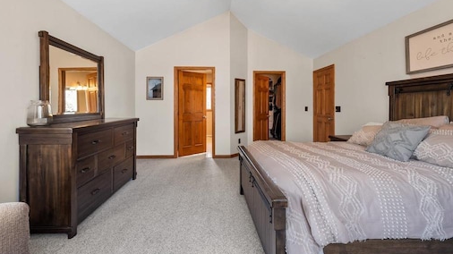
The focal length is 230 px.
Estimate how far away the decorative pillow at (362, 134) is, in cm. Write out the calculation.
Endpoints: (347, 141), (382, 123)
Actual span ~ 45.4 cm
Apparent span = sqrt((382 - 347)**2 + (141 - 123)**2) = 39 px
Depth = focal length * actual span / apparent span = 230 * 45.4 / 39 = 267.7 cm
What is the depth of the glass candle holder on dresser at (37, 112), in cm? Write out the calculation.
Endpoints: (27, 114), (52, 114)
Actual span ~ 24.4 cm
Apparent span = 52 - 27 = 25 px
Depth = focal length * actual span / apparent span = 230 * 24.4 / 25 = 224.5 cm
